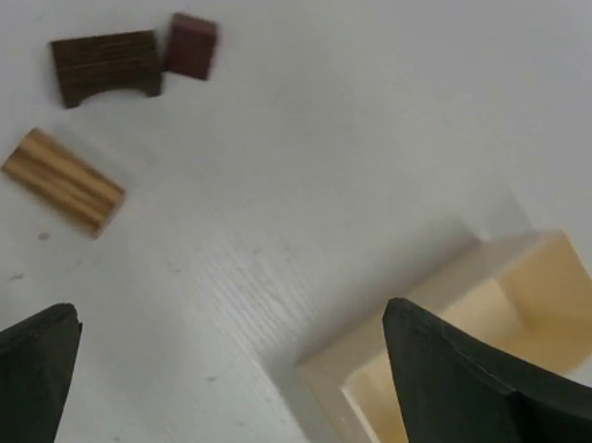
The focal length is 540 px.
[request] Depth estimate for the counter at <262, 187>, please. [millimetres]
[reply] approx. 340 millimetres
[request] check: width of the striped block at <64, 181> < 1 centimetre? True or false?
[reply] false
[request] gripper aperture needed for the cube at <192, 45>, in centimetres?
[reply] approx. 3.0 centimetres
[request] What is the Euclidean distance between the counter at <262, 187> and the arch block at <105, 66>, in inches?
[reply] approx. 4.6 inches
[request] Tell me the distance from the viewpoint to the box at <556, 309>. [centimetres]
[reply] approx. 33.8 centimetres
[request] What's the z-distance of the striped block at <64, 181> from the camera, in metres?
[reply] approx. 0.286 metres
